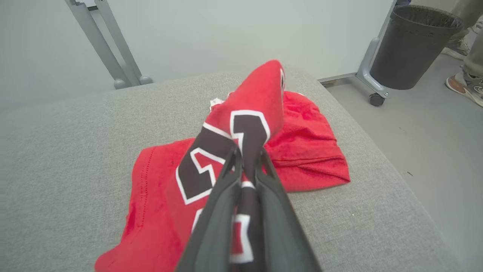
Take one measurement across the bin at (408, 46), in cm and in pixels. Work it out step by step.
Actual size ≈ 24.3 cm
Edges: (383, 37), (436, 56)
Size in the image = √((436 − 383)² + (56 − 37)²) = 56 px
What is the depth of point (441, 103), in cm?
85.4
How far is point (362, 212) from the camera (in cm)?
20.0
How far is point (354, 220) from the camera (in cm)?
19.5
